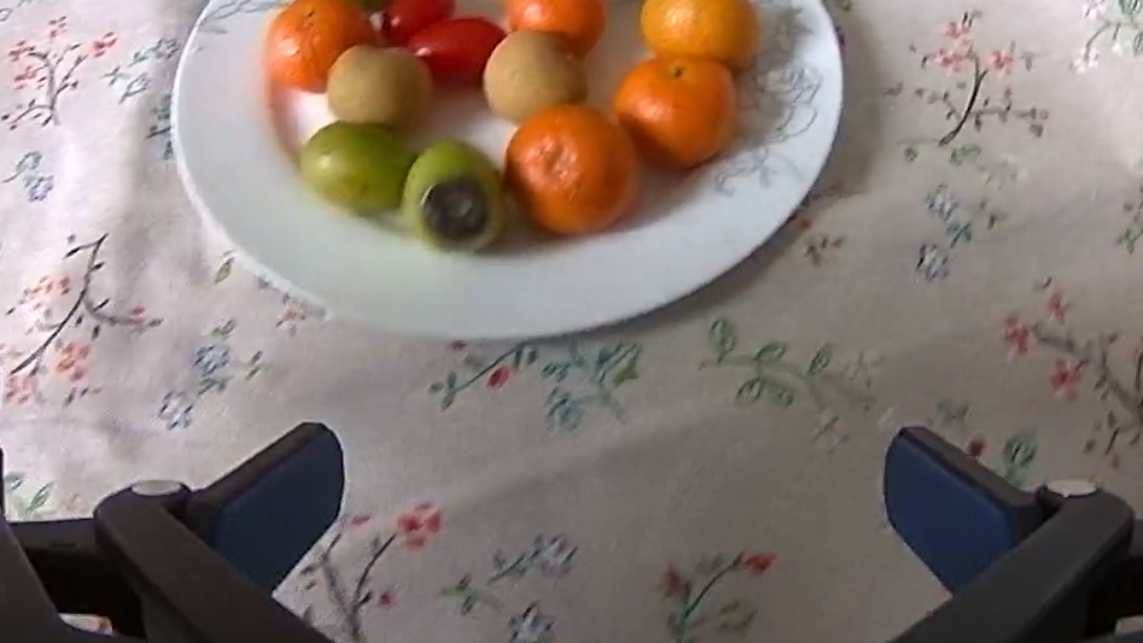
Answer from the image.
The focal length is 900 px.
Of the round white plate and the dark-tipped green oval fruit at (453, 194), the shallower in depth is the dark-tipped green oval fruit.
